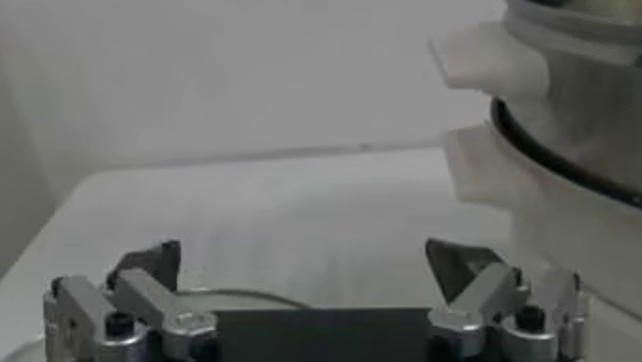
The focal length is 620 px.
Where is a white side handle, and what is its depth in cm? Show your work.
Pixel: (486, 63)
Opposite edges: (435, 61), (545, 61)
Span in pixels = 545 - 435 = 110 px
True span: about 5.3 cm
Distance from the camera = focal length * true span / span in pixels = 620 * 5.3 / 110 = 29.9 cm
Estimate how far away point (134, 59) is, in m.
0.710
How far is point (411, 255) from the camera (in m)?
0.500
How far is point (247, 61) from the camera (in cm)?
69.7
